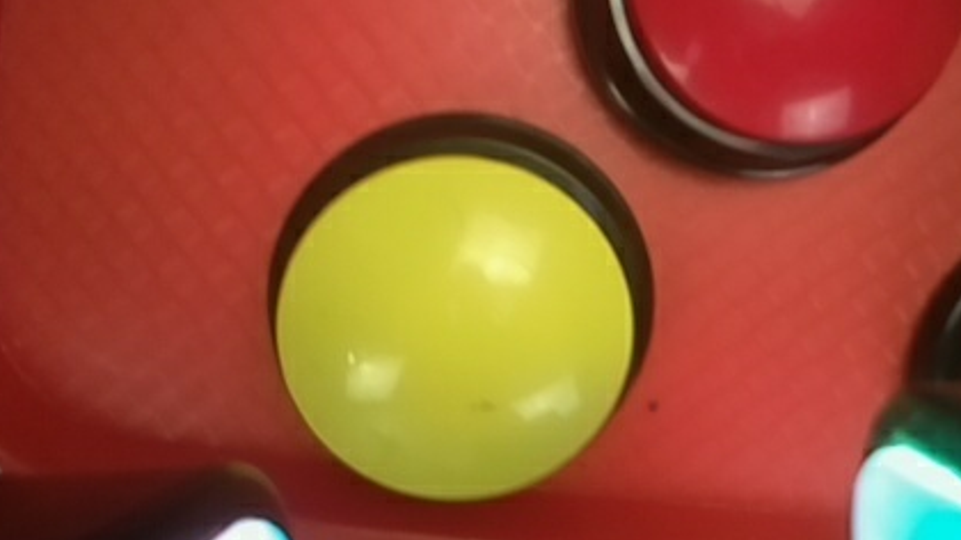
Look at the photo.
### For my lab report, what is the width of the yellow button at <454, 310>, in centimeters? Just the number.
6.7

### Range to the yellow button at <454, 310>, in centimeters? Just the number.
14.1

